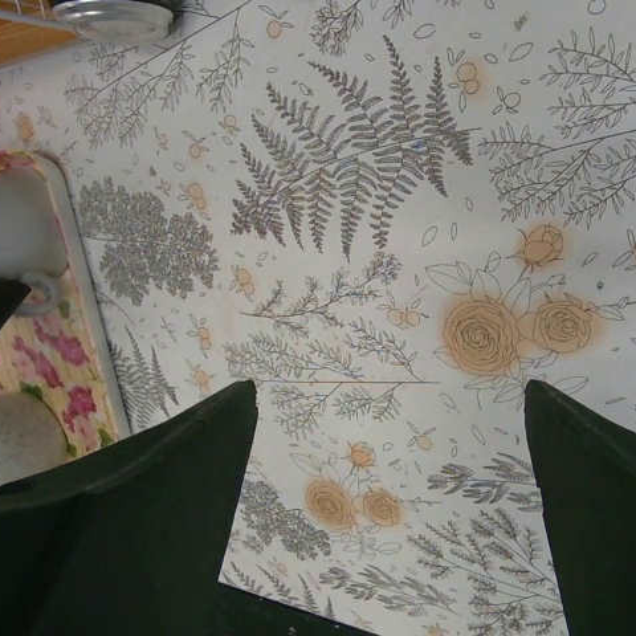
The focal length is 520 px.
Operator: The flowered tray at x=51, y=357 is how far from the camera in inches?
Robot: 17.5 inches, roughly.
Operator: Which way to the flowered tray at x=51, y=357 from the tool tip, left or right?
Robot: Left, as far as I can tell.
